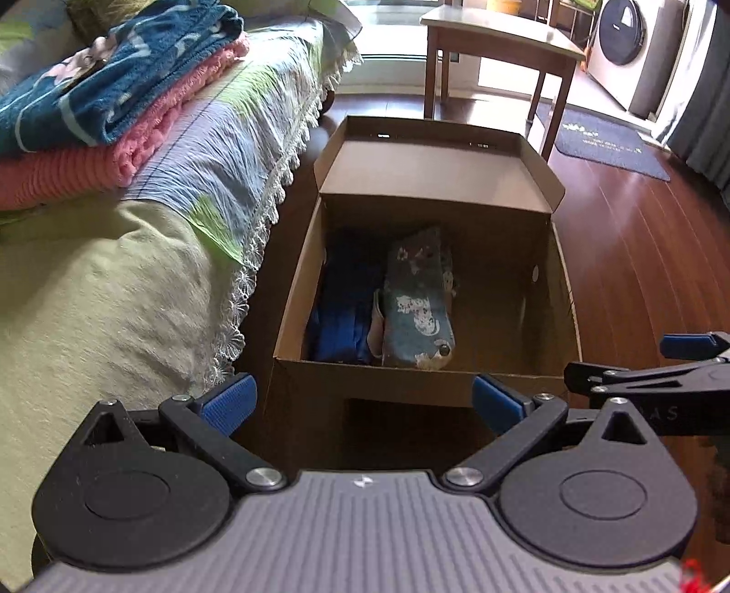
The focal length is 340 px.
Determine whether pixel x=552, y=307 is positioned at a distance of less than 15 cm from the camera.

No

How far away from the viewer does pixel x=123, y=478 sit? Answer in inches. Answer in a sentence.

In camera coordinates, pixel x=123, y=478 has a depth of 2.0 in.

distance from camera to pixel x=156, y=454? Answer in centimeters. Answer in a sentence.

The estimated depth of pixel x=156, y=454 from the camera is 6.1 cm.

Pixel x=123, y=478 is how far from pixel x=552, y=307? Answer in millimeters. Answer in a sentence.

The segment joining pixel x=552, y=307 and pixel x=123, y=478 has a length of 433 mm.

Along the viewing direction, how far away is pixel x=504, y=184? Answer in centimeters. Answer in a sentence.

The range from the camera to pixel x=504, y=184 is 44.5 cm.

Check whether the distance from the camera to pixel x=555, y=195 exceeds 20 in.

No

